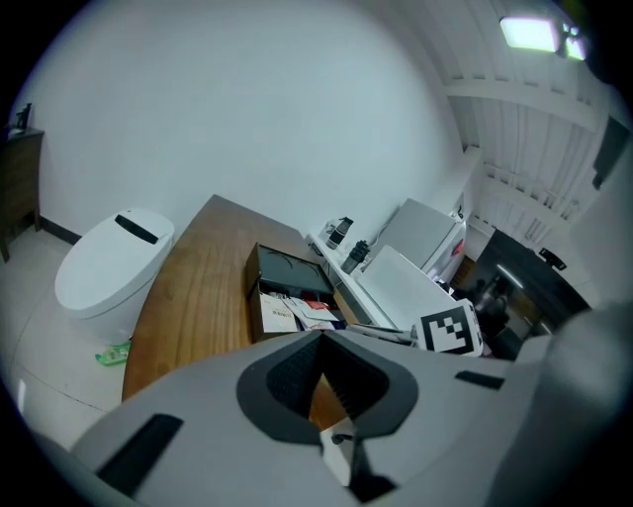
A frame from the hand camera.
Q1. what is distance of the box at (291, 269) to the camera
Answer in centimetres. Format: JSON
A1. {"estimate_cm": 41.4}

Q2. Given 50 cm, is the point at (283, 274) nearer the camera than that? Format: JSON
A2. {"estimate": true}

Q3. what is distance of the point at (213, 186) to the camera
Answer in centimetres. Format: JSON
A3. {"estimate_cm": 67.2}

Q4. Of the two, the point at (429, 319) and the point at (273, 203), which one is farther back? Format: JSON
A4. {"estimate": "point at (273, 203)"}

